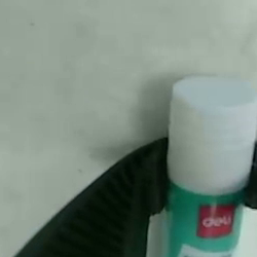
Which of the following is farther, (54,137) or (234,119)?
(54,137)

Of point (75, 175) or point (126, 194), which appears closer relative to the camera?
point (126, 194)

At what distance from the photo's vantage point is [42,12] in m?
0.13

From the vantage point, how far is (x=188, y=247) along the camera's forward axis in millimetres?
126

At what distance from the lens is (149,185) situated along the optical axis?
12.0cm

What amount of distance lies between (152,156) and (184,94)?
1.9cm

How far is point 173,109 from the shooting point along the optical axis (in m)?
0.12

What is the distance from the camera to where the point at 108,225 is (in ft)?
0.34

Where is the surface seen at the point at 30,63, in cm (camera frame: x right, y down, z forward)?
(-2.6, -1.8, 13.4)

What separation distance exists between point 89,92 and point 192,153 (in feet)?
0.12

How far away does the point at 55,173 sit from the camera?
149mm

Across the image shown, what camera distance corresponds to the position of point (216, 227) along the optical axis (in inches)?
4.84

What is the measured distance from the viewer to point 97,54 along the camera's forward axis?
0.13m

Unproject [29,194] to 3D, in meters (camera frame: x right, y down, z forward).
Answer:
(-0.030, 0.020, 0.154)

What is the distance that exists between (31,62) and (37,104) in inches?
0.49

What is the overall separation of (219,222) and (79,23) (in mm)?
65
